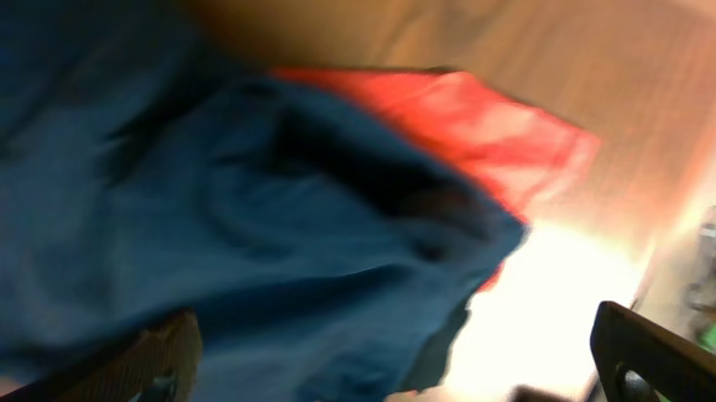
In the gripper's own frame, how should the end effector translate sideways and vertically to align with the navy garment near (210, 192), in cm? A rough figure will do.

You'd move 10 cm left and 2 cm down.

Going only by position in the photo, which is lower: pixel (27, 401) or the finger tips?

Pixel (27, 401) is lower in the photo.

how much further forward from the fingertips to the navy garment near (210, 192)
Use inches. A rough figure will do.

Approximately 5 in.

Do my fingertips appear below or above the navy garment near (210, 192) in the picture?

The fingertips appear below the navy garment near (210, 192) in the picture.

